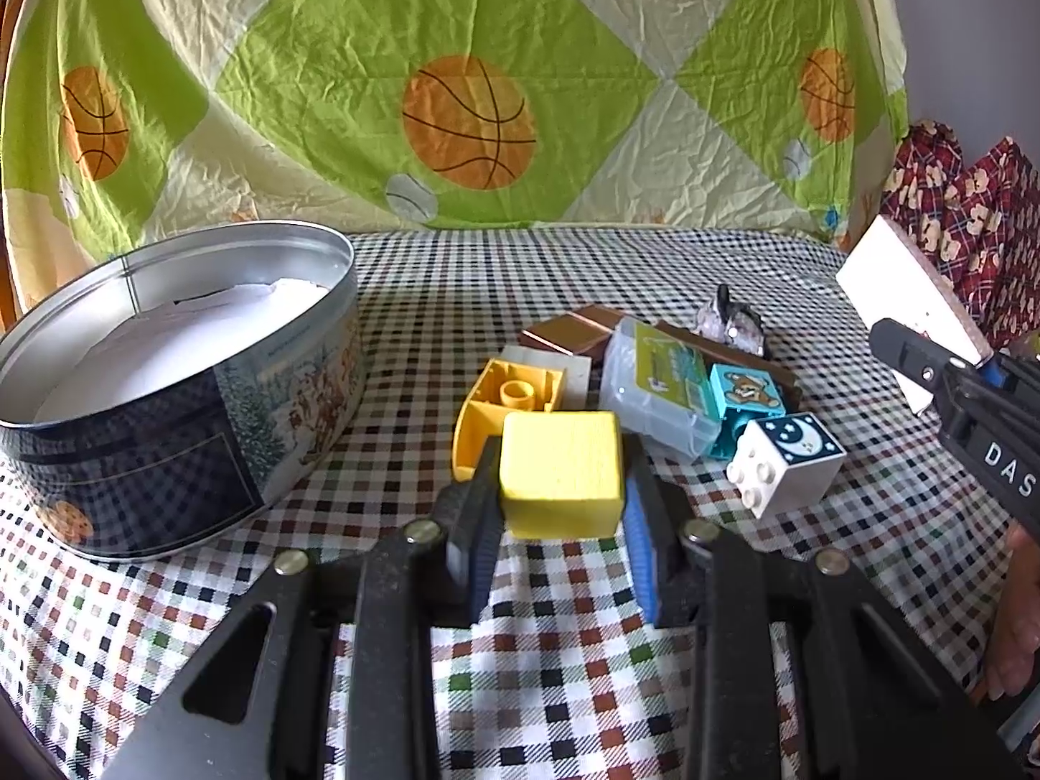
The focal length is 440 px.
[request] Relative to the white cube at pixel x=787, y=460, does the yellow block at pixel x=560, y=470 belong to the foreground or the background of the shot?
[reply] The foreground.
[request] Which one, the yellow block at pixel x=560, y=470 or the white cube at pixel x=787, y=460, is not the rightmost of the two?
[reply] The yellow block.
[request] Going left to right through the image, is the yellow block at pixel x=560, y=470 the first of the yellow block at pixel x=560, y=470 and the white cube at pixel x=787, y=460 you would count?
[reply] Yes.
